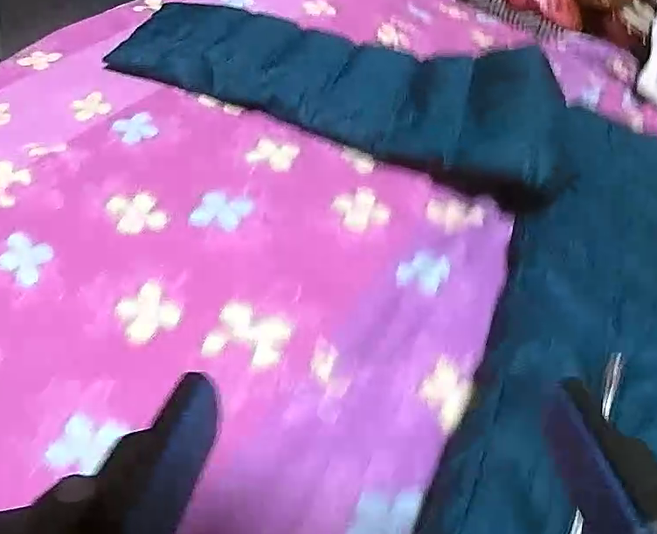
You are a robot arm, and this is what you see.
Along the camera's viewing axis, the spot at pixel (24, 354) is 10 inches out.
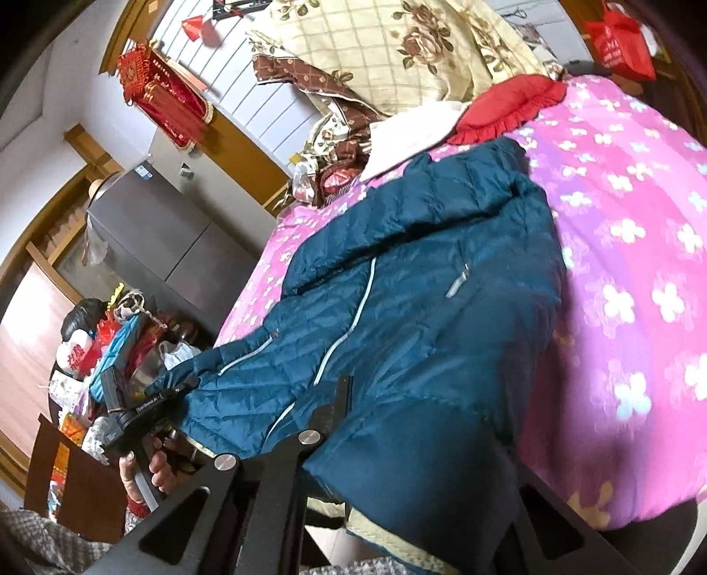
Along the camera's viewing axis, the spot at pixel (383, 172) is 31 inches out.
